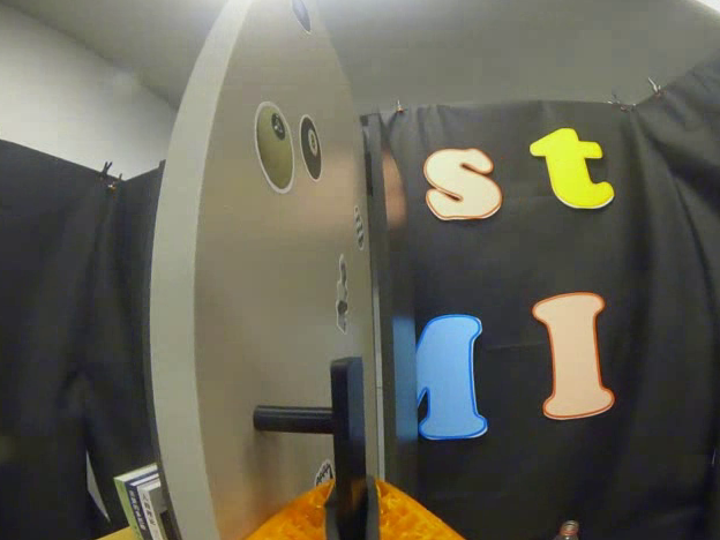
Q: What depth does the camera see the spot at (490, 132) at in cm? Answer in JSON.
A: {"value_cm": 97.1}
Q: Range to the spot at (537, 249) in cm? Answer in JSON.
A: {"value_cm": 84.9}
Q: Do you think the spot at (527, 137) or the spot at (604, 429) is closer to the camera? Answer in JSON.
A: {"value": "spot at (604, 429)"}
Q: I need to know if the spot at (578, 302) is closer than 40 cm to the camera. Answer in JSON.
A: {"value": false}
